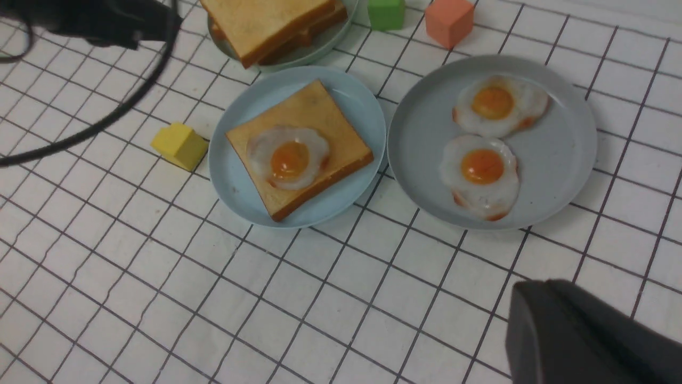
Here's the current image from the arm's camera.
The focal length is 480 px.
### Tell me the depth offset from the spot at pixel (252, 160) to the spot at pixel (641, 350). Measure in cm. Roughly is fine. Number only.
-40

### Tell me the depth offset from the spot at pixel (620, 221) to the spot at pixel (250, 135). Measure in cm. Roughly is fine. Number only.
9

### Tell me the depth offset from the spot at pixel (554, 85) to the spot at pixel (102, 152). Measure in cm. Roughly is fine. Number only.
10

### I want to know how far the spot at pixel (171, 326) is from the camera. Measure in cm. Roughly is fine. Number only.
45

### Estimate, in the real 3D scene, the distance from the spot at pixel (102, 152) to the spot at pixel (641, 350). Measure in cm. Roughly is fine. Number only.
59

